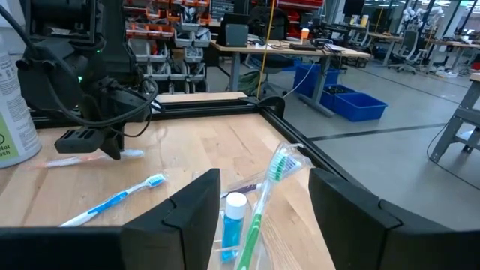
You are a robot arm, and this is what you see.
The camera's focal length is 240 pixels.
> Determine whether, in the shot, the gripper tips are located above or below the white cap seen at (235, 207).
above
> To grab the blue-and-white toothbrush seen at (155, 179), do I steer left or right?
left
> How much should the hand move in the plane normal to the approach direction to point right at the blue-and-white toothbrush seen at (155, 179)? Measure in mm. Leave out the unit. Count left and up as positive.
155, -156
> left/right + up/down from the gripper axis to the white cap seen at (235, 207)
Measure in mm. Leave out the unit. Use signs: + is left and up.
16, -106
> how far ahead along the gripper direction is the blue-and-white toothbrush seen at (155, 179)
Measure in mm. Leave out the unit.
260
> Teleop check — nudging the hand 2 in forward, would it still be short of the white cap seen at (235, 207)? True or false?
true
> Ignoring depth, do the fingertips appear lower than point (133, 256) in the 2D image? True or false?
false
